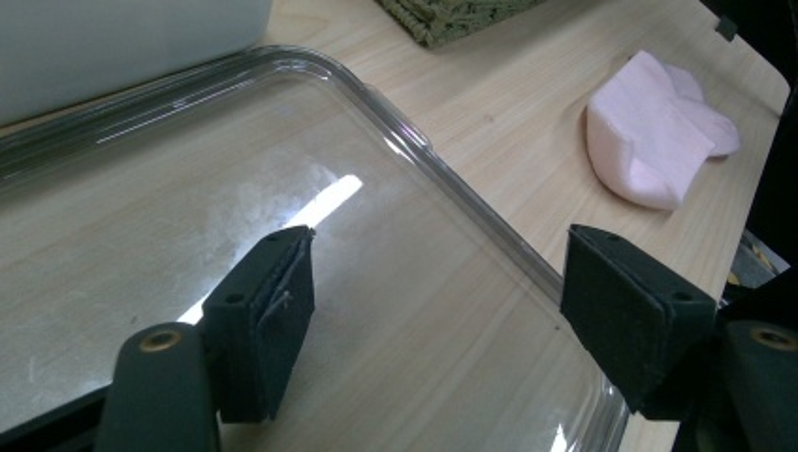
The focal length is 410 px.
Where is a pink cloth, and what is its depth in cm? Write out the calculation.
Pixel: (657, 130)
Endpoints: (605, 86), (694, 175)
Apparent size = sqrt((694 - 605)^2 + (175 - 86)^2) = 126 px
Actual size ≈ 7.5 cm
Distance from the camera = focal length * actual size / apparent size = 410 * 7.5 / 126 = 24.4 cm
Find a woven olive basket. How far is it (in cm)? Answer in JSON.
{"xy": [439, 21], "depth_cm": 19.9}
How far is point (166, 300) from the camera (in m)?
0.12
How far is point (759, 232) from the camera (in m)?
1.28
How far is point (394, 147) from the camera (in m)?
0.17
